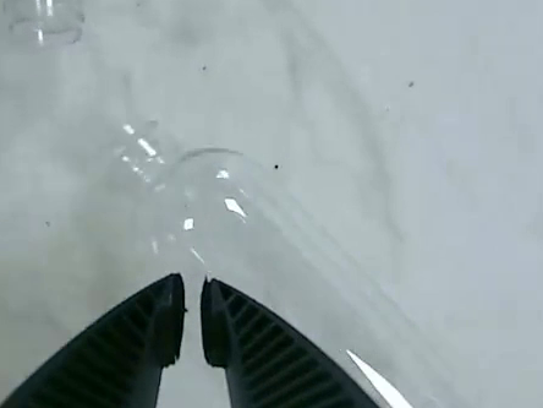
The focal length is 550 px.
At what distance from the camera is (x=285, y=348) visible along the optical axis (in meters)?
0.111

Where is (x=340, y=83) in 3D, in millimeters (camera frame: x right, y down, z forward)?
(25, -43, 204)

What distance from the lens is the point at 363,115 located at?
0.205m

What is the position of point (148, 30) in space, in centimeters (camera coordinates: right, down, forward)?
(-4.1, -5.8, 18.6)

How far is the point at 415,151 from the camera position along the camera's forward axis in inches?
8.17

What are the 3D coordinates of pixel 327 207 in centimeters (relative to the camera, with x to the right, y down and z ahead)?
(2.0, 0.1, 19.6)

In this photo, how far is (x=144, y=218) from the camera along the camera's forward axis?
18.2cm

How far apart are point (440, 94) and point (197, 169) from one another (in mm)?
96

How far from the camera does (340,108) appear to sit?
20.3 cm

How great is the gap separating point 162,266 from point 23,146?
5.9 centimetres

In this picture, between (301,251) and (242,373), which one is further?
(301,251)

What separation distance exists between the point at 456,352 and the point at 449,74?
0.102m

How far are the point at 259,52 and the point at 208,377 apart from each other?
11.4 cm

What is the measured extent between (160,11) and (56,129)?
0.053m

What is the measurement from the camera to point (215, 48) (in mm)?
192

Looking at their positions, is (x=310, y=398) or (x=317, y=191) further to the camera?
(x=317, y=191)

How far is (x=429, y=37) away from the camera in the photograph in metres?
0.215

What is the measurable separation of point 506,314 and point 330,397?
0.135 meters

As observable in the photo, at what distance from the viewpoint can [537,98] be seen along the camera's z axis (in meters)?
0.221

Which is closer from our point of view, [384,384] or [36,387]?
[36,387]

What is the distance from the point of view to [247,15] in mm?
197
